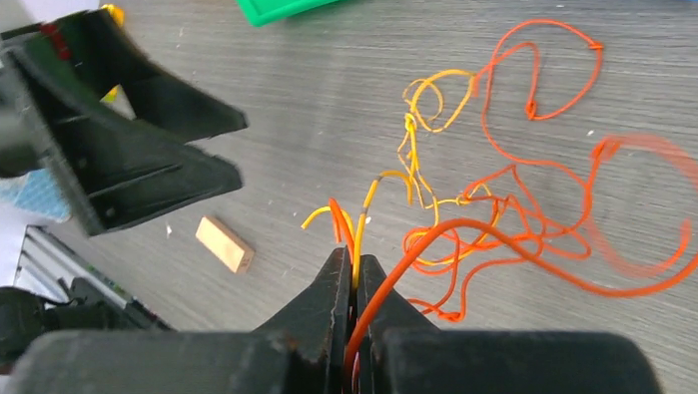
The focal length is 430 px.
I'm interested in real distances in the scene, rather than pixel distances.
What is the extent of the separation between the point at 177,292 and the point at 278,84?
0.853 ft

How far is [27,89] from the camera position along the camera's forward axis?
0.634 feet

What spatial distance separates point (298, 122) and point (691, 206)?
12.23 inches

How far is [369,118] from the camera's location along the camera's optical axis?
0.37 meters

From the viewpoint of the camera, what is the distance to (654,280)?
0.24 m

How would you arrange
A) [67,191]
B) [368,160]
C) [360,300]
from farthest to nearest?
[368,160], [67,191], [360,300]

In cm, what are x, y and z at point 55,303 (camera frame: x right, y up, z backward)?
(-36.2, -13.2, -53.6)

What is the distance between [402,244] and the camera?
0.34 metres

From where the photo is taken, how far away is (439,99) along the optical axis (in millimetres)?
332

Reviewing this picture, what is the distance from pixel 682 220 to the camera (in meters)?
0.24

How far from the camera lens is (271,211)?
42.1 cm

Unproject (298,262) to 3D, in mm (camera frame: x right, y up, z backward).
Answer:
(-46, -60, -395)

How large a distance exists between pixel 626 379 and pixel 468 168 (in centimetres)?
29.1

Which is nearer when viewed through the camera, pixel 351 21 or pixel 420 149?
pixel 420 149

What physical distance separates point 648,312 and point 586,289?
3.4 centimetres

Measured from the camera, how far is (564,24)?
28.6 centimetres

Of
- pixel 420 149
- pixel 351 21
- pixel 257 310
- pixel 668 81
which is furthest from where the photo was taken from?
pixel 257 310

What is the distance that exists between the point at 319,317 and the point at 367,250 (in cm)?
27.0

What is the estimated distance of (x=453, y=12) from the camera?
334 mm

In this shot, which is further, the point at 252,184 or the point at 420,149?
the point at 252,184

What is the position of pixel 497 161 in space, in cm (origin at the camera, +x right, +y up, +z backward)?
(10.5, 2.5, -30.1)

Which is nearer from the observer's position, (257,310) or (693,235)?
(693,235)
